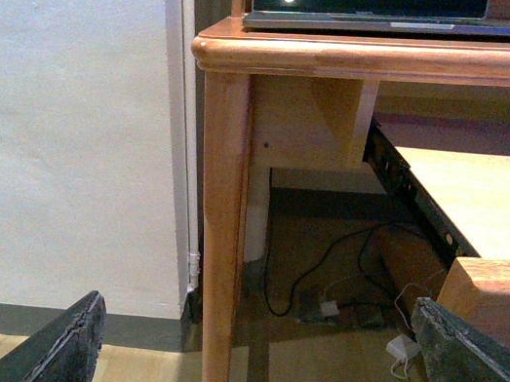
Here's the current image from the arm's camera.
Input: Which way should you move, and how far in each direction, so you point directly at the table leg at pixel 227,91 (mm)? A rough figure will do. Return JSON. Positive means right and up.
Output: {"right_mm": -5, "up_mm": 3}
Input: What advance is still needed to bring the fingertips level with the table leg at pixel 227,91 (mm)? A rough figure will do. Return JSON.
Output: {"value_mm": 274}
